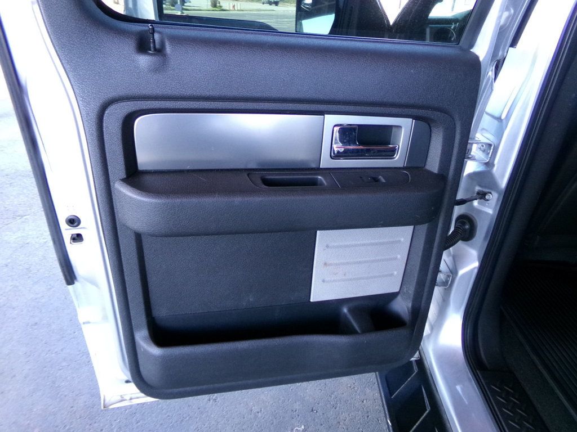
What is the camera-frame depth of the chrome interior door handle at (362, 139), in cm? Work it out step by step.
Opposite edges: (331, 142), (399, 142)
Actual size across the line of sight ≈ 13.4 cm
Size in pixels = 399 - 331 = 68 px
Focal length ≈ 400 px
Depth = focal length × actual size / size in pixels = 400 × 13.4 / 68 = 78.8 cm
